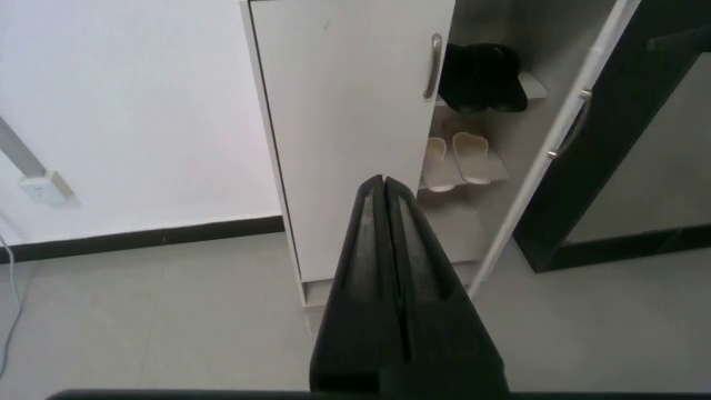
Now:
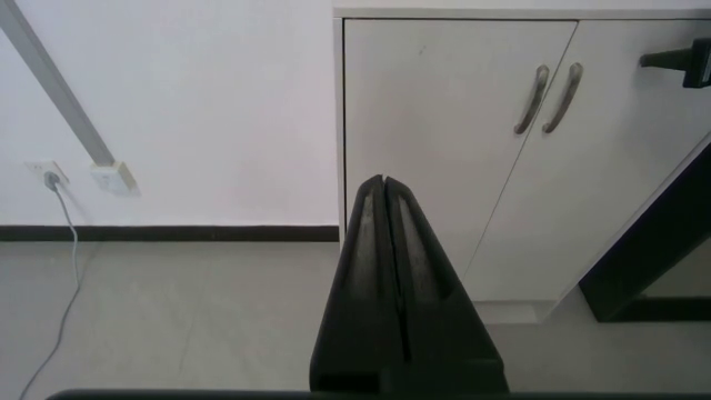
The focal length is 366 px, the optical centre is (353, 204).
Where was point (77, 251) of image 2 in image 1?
[15, 273]
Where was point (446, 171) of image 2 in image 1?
[369, 140]
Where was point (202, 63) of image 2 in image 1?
[127, 62]
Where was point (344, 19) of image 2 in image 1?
[250, 1]
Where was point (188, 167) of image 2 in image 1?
[127, 170]
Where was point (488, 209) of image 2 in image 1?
[415, 174]
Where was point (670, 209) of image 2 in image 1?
[577, 161]
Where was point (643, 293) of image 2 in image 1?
[567, 240]
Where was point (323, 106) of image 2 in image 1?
[256, 95]
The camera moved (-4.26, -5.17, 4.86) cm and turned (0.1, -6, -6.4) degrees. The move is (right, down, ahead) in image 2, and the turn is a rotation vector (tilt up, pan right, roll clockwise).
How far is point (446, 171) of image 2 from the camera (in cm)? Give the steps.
In image 1: (369, 140)
Lens distortion: small
Corrected for the turn = (369, 140) rotated by (-0.1, 6, 6.4) degrees = (415, 144)
Shift in x = 415 − 446 = -31 px
Pixels from centre = 415 − 353 = 62 px
Depth = (focal length × move right − pixels from centre × move ahead) ÷ shift = (366 × (-4.26) − 62 × 4.86) ÷ (-31) = (-1559.16 − 301.32) ÷ (-31) = -1860.48 ÷ (-31) = 60.0 cm
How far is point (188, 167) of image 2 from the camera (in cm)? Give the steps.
In image 1: (127, 170)
Lens distortion: small
Corrected for the turn = (127, 170) rotated by (-0.1, 6, 6.4) degrees = (182, 151)
Shift in y = 151 − 167 = -16 px
Pixels from centre = 151 − 204 = -53 px
Depth = (focal length × move down − pixels from centre × move ahead) ÷ shift = (366 × (-5.17) − (-53) × 4.86) ÷ (-16) = (-1892.22 − (-257.58)) ÷ (-16) = -1634.64 ÷ (-16) = 102.2 cm
